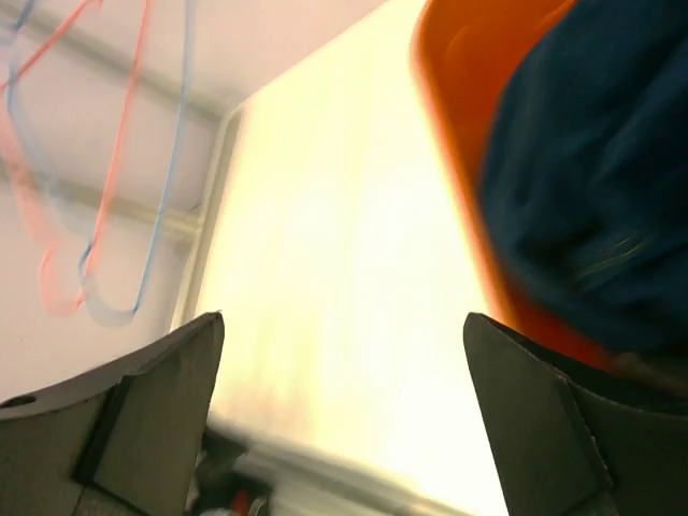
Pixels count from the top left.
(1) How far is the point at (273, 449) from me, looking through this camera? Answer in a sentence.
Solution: It's about 62.4 centimeters away.
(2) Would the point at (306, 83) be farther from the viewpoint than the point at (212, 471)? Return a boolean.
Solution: True
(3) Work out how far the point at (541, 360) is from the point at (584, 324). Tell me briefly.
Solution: Just about 15.5 centimeters.
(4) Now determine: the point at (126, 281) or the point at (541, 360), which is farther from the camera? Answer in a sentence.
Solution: The point at (126, 281), it's more distant.
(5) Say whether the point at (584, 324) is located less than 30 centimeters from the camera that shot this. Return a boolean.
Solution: True
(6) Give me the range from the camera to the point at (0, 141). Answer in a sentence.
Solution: The camera is 71.6 centimeters from the point at (0, 141).
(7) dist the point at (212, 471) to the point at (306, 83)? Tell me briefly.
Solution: Around 69.3 centimeters.
